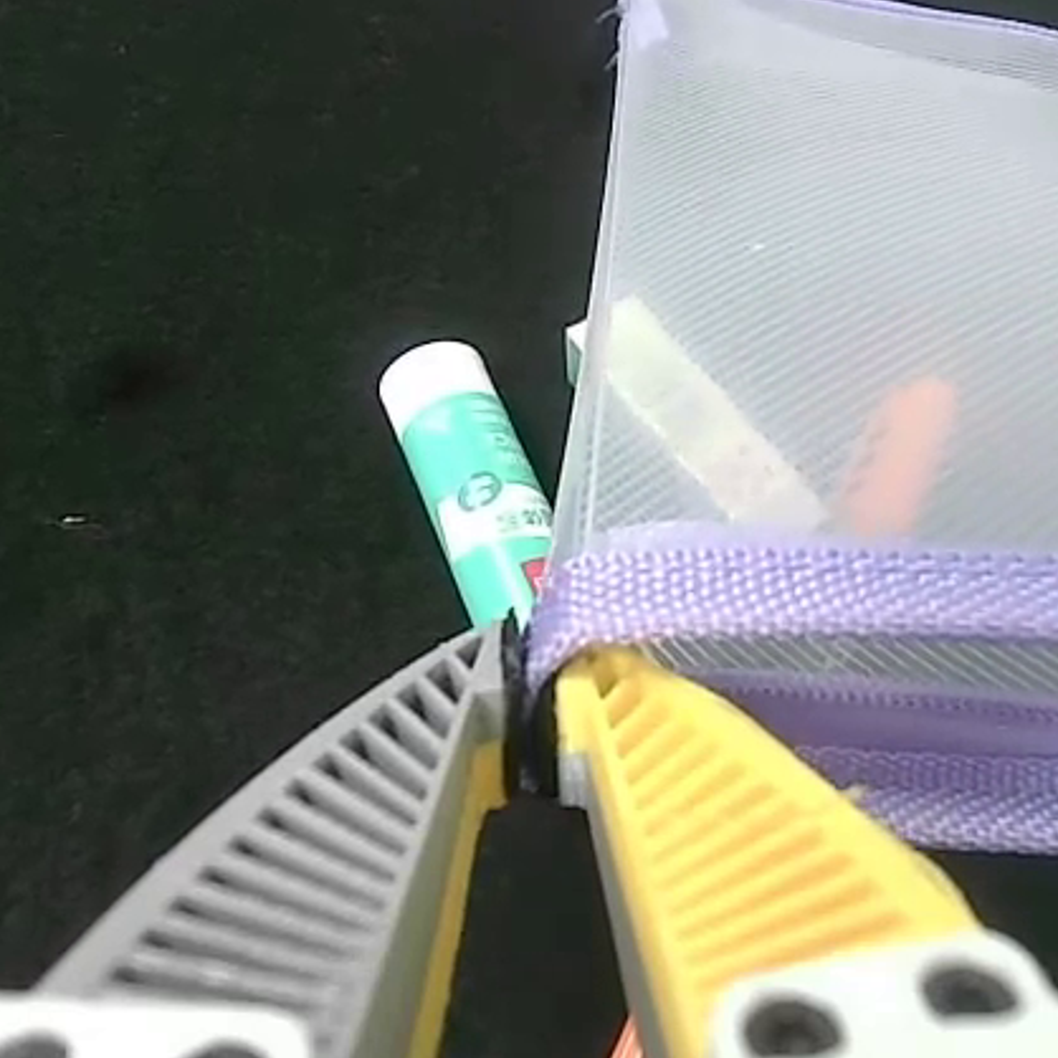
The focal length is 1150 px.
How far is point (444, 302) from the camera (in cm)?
24.1
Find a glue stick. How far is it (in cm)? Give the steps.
Pixel: (466, 479)
Edges: (424, 502), (527, 460)
Apparent size = sqrt((527 - 424)^2 + (502 - 460)^2) = 111 px
Actual size: about 1.9 cm
Distance = focal length * actual size / apparent size = 1150 * 1.9 / 111 = 19.7 cm
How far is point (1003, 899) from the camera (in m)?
0.179
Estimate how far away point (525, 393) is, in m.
0.229
